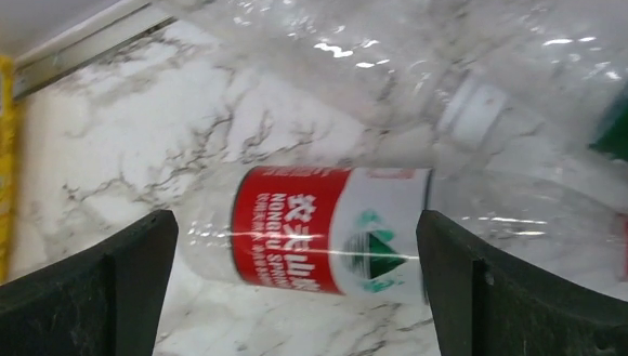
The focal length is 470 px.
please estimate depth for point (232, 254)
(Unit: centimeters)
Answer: About 22.5 centimeters from the camera.
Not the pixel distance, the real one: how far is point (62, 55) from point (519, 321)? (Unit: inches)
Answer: Roughly 14.5 inches.
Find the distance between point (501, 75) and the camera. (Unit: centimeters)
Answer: Roughly 20.9 centimeters from the viewpoint.
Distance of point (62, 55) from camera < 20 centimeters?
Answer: no
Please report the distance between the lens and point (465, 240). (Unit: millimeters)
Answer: 113 millimeters from the camera.
